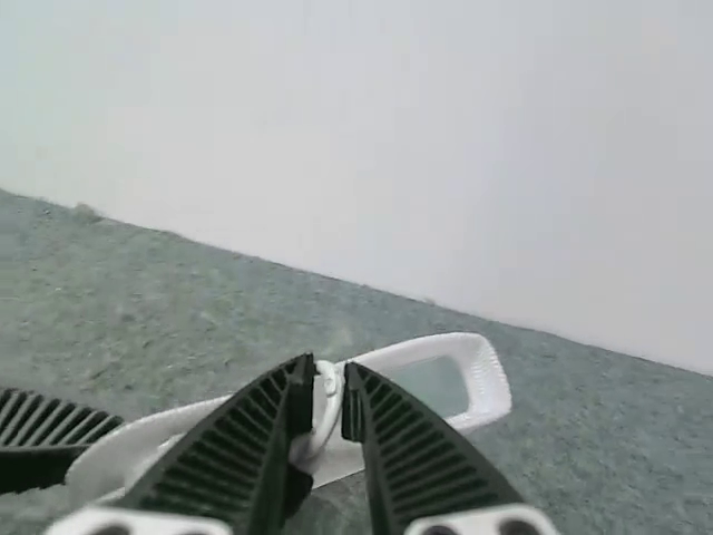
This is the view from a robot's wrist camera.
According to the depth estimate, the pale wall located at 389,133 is 43.3 cm from the camera.
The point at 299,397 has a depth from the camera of 12.1 cm.
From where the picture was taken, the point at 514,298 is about 46.8 cm away.
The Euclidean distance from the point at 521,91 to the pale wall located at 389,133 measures 11.2 cm.
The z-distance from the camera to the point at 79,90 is 50.4 cm.
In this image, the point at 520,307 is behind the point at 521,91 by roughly 8.8 cm.
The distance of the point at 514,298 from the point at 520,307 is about 1.1 cm.
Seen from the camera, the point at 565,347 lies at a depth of 45.2 cm.
